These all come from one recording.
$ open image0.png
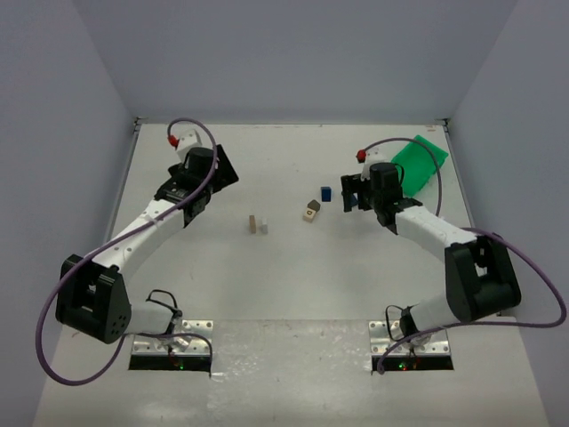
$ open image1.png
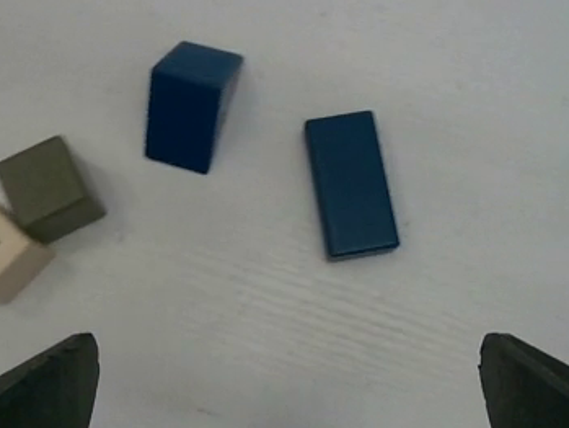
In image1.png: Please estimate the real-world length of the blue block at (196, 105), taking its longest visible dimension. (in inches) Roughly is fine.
2 inches
